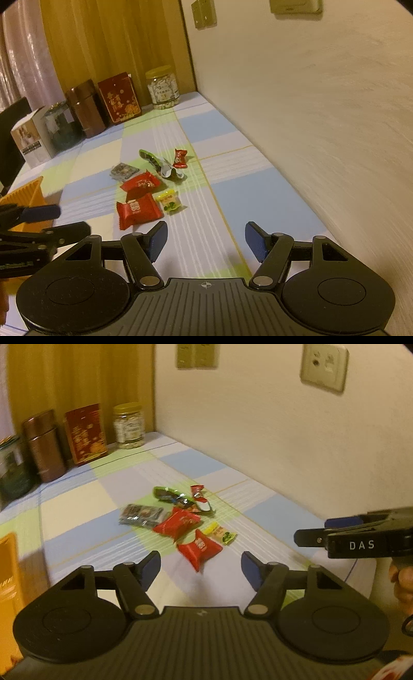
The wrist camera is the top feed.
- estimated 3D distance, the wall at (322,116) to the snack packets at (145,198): 273 mm
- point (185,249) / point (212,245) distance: 36 mm
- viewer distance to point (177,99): 625 mm
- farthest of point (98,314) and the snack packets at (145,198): the snack packets at (145,198)
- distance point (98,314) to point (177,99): 669 mm
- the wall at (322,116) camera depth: 180 mm
